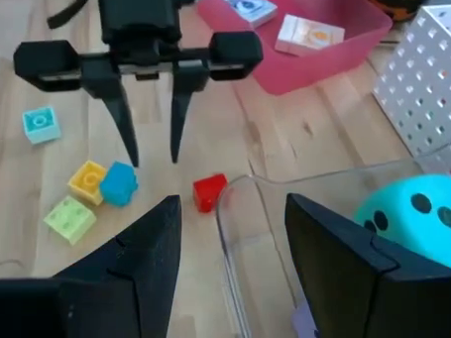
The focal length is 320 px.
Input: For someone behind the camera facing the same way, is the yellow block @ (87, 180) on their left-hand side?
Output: yes
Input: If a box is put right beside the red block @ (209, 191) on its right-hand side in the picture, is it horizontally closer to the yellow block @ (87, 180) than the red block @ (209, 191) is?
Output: no
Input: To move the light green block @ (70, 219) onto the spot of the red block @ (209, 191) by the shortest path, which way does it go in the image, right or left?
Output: right
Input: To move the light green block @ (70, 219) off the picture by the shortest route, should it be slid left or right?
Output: left
